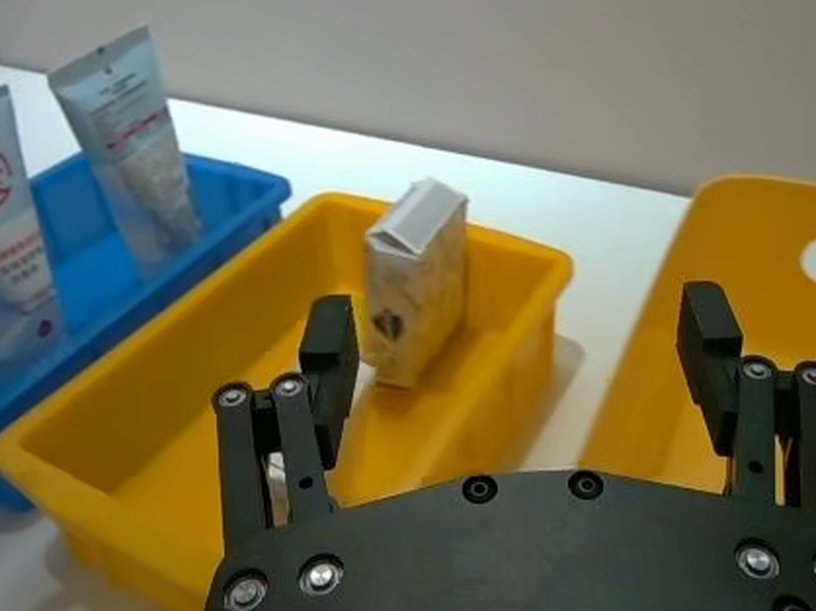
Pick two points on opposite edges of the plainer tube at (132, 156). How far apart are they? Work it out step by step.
Actual span ≈ 5.4 cm
Opposite edges: (96, 174), (177, 134)
Span in the image = √((177 - 96)² + (174 - 134)²) = 90 px
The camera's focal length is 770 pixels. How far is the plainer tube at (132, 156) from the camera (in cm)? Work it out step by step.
Depth = focal length · actual span / span in the image = 770 · 5.4 / 90 = 46.2 cm
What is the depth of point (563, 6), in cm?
58.5
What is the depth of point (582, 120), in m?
0.631
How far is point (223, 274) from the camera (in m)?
0.425
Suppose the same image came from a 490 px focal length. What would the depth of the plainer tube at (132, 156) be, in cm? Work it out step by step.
Depth = focal length · actual span / span in the image = 490 · 5.4 / 90 = 29.4 cm
